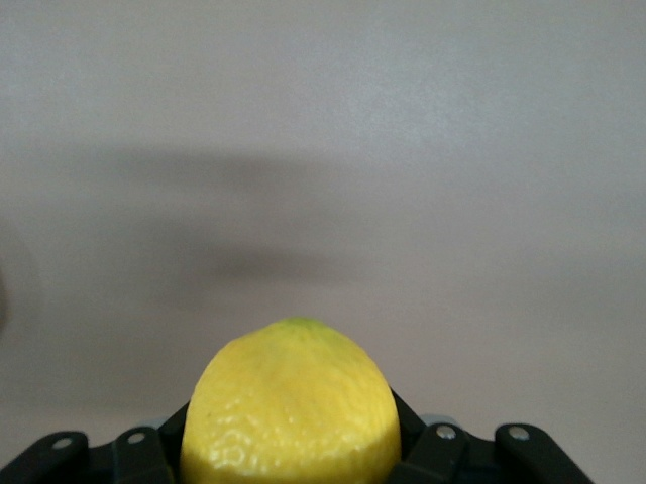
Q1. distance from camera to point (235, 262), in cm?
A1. I'd estimate 38.8 cm.

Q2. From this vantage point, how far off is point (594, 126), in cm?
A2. I'd say 35.3 cm.

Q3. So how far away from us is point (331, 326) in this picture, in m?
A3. The camera is 0.406 m from point (331, 326).

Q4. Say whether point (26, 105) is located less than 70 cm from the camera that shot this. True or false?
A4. true

